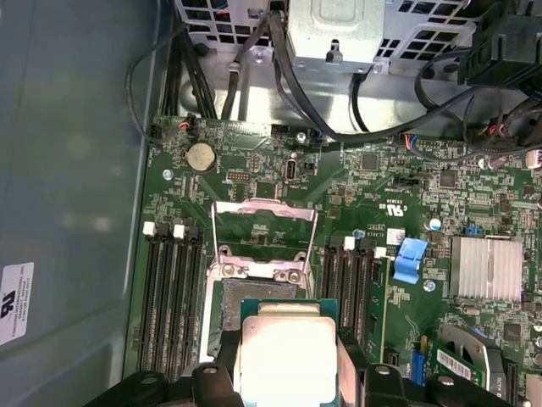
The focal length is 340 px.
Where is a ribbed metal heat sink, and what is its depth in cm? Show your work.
Pixel: (484, 267)
Opposite edges: (451, 266), (521, 271)
Span in the image = sqrt((521 - 451)^2 + (271 - 266)^2) = 70 px
Real span ≈ 4.7 cm
Depth = focal length * real span / span in the image = 340 * 4.7 / 70 = 22.8 cm
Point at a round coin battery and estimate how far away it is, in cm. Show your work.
Pixel: (201, 156)
Opposite edges: (190, 146), (212, 168)
Span in the image = sqrt((212 - 190)^2 + (168 - 146)^2) = 31 px
Real span ≈ 2.2 cm
Depth = focal length * real span / span in the image = 340 * 2.2 / 31 = 24.1 cm
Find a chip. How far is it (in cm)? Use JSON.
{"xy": [284, 357], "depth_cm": 14.5}
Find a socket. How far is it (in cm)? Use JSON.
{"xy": [255, 289], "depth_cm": 23.5}
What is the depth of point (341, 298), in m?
0.234
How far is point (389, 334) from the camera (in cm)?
23.6
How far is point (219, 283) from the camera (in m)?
0.236
